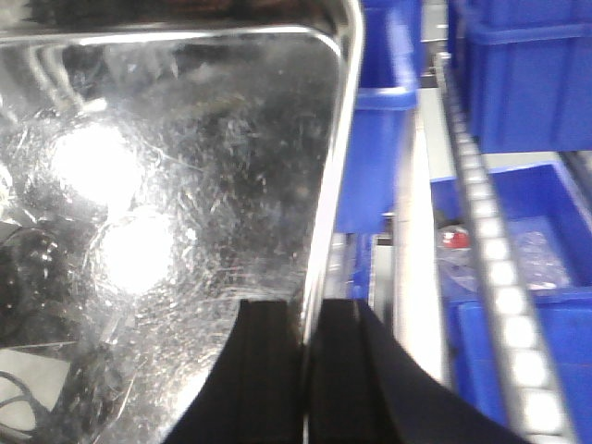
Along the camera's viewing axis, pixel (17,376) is 19.9 centimeters out.
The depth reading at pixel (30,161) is 25.3 centimeters.
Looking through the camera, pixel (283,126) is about 22.2 centimeters away.
